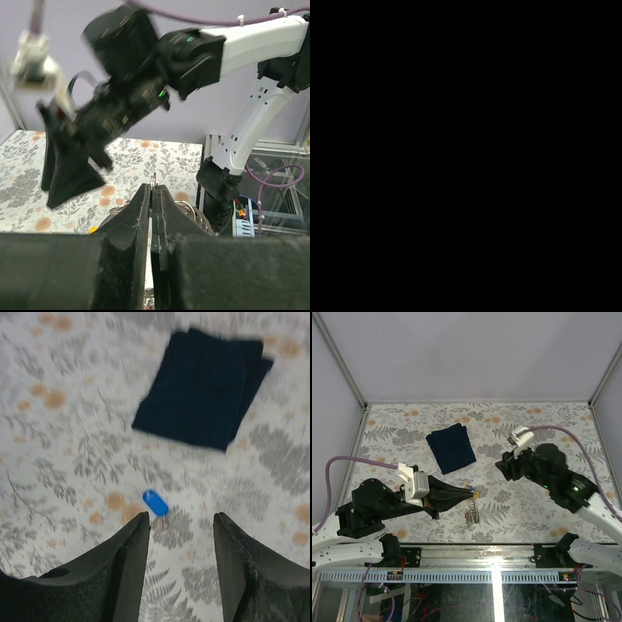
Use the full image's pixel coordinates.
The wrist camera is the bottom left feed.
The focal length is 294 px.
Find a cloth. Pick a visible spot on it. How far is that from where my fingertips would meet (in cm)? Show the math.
Where the fingertips would meet: at (181, 518), depth: about 14.9 cm
Cloth: at (203, 389), depth: about 46.2 cm
Forward = object depth - fingertip depth = 46.2 - 14.9 = 31.3 cm
Right of the fingertips: about 3.3 cm
Down from the fingertips: about -16.5 cm
Total distance = sqrt(forward^2 + right^2 + down^2) = sqrt(31.3^2 + 3.3^2 + (-16.5)^2) = 35.5 cm
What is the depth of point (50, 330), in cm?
56.9
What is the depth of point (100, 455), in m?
0.467
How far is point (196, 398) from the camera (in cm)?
45.6
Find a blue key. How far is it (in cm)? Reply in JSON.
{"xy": [155, 501], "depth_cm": 42.8}
